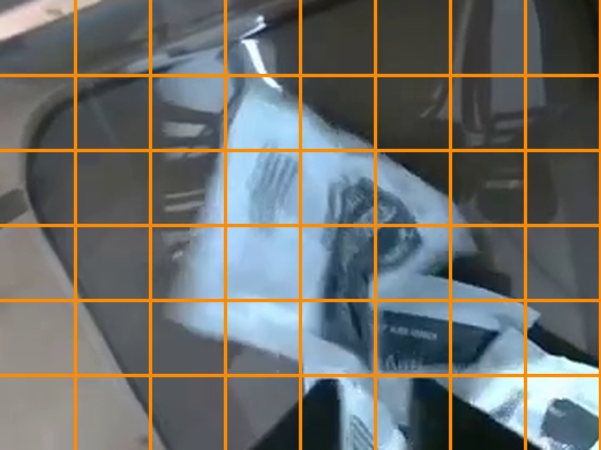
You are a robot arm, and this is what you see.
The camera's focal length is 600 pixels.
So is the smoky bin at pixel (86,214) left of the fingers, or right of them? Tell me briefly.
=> Easy: left.
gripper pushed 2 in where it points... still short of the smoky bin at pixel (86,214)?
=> No
